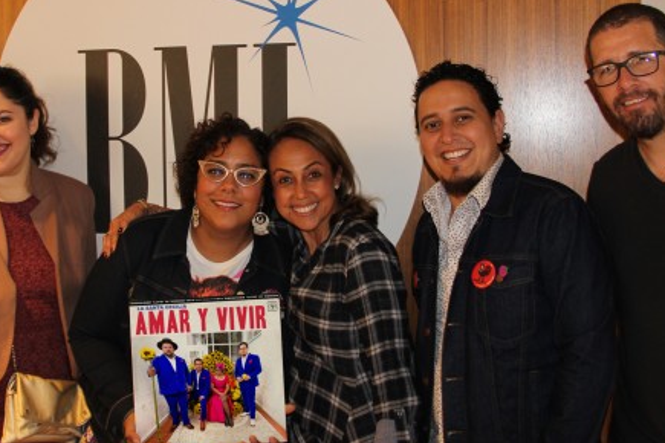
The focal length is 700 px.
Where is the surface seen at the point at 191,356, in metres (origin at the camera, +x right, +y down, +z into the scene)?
(-0.40, 0.38, 1.93)

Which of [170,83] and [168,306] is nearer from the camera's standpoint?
[168,306]

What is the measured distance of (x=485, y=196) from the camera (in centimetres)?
195

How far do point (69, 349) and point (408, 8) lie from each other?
5.69ft

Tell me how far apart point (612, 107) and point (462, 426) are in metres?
0.94

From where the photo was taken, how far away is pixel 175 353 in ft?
6.29

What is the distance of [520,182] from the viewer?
193 centimetres

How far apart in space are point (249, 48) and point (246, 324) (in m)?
1.25

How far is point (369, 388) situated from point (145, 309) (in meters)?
0.66

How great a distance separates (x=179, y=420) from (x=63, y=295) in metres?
0.57

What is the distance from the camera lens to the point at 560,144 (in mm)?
2696

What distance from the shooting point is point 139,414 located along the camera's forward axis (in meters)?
1.90

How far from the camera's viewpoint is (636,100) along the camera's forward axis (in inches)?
73.8

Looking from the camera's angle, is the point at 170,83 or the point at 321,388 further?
the point at 170,83

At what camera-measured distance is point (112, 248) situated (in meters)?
2.12

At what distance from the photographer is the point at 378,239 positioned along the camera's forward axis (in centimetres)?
204

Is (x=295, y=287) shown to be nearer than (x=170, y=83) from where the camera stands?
Yes

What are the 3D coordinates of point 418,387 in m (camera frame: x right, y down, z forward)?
(0.25, 0.49, 2.07)

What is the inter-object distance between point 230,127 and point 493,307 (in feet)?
3.05

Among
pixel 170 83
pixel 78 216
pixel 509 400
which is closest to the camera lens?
pixel 509 400

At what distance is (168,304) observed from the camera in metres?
1.91

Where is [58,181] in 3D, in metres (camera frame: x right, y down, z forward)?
(-0.93, -0.14, 2.29)

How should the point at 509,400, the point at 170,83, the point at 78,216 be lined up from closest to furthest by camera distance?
the point at 509,400 → the point at 78,216 → the point at 170,83
